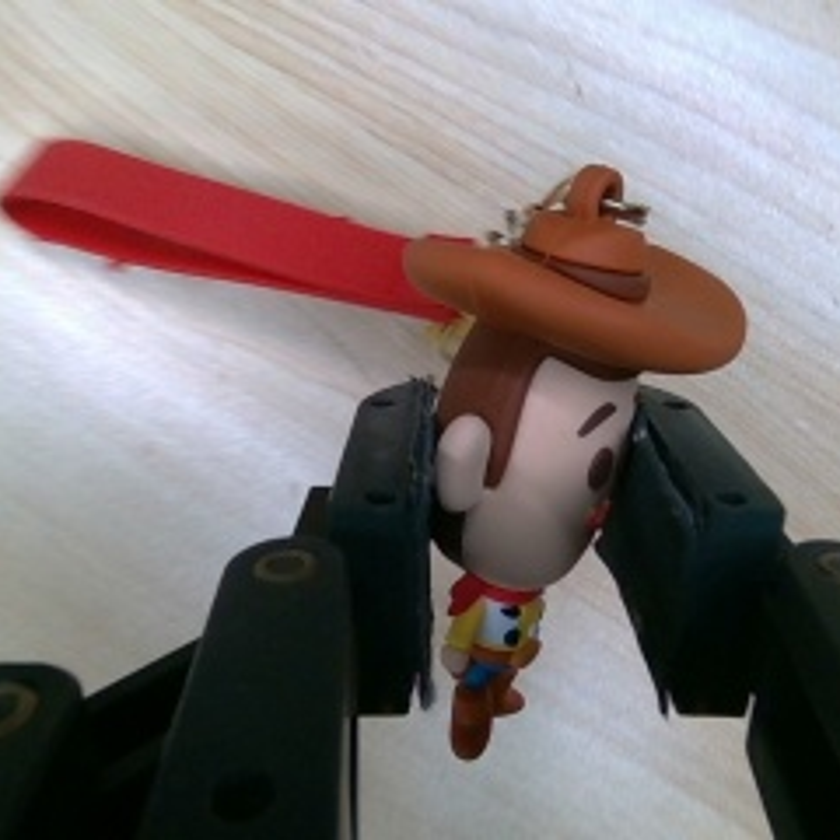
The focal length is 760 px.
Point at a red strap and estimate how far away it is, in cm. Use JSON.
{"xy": [155, 218], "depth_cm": 15.3}
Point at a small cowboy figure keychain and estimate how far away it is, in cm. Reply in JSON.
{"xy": [596, 306], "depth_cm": 8.1}
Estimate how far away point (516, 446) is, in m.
0.09
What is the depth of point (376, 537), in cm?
7.5
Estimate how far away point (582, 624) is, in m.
0.18
